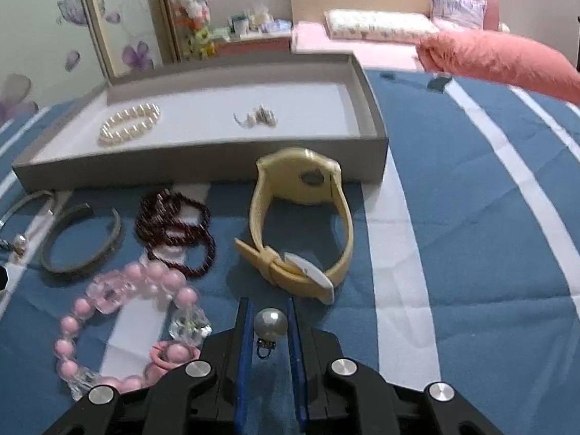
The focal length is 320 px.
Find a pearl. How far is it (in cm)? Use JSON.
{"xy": [269, 321], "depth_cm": 11.3}
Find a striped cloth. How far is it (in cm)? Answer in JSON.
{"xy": [518, 263], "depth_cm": 14.4}
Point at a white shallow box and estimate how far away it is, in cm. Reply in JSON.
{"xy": [321, 100], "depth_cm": 29.5}
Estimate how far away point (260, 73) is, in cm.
34.2
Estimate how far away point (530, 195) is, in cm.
18.0
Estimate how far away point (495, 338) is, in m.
0.118
